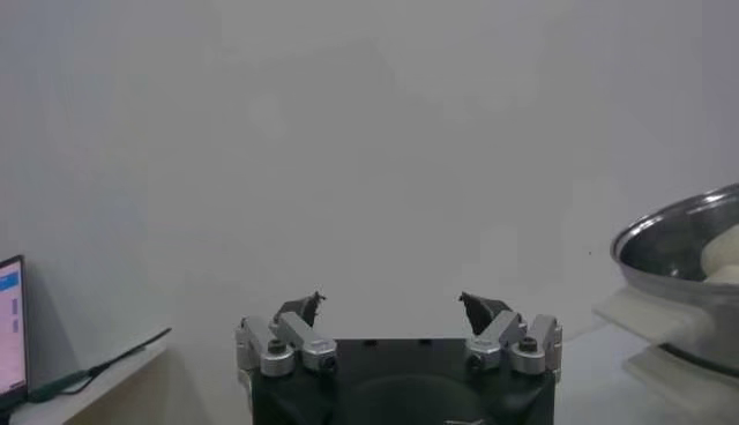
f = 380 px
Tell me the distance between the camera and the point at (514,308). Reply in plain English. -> The range from the camera to the point at (514,308) is 0.670 metres.
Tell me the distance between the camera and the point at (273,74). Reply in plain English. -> The distance between the lens and the point at (273,74) is 0.630 metres.
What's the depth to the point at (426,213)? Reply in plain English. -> The point at (426,213) lies at roughly 0.653 metres from the camera.
